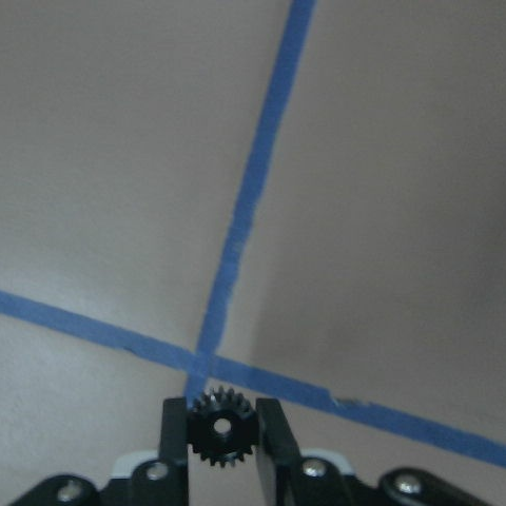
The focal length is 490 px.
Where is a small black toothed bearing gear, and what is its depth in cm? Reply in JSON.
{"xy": [222, 427], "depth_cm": 15.9}
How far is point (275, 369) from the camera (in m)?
0.21
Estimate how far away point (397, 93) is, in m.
0.20
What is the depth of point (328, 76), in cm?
20.7
